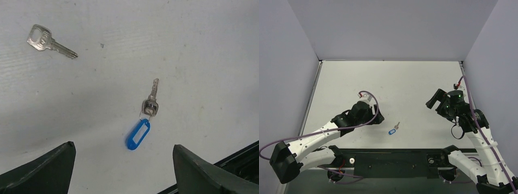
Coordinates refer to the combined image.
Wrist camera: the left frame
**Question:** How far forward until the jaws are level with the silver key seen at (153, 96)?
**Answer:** 13.6 cm ahead.

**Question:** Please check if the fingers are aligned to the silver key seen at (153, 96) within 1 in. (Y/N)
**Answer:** N.

